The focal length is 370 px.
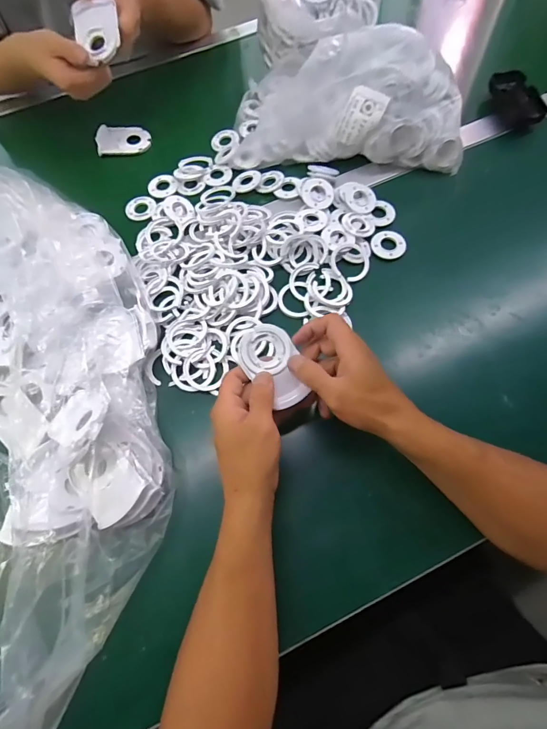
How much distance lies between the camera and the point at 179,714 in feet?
0.879

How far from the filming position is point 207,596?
0.999ft

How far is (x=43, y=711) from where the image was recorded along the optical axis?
0.302 m

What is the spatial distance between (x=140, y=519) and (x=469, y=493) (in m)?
0.309

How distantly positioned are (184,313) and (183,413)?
0.404ft

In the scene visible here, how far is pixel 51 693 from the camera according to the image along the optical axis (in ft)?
1.010

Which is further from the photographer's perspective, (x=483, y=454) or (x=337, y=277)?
(x=337, y=277)

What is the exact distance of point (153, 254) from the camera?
0.484 meters

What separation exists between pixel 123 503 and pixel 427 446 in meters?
0.285

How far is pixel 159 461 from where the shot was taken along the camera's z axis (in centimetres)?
38.0

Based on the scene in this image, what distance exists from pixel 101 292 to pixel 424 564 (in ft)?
1.449

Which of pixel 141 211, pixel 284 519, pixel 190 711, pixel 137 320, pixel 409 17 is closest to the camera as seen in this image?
pixel 190 711

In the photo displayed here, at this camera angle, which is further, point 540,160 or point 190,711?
point 540,160

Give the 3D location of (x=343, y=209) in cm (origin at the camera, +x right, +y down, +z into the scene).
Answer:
(9.7, -21.4, 51.2)

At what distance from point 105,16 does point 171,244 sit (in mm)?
279

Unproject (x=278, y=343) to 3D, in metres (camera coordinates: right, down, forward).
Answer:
(0.006, -0.021, 0.372)

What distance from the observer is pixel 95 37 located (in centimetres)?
46.7

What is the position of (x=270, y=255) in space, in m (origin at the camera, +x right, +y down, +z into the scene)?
(-0.003, -0.146, 0.492)

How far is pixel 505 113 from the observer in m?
0.581

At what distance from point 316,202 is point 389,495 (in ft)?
1.263

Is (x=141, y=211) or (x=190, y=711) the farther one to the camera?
(x=141, y=211)

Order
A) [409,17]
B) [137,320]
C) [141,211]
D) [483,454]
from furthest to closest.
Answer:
[409,17], [141,211], [137,320], [483,454]

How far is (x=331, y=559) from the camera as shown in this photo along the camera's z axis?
35.1cm
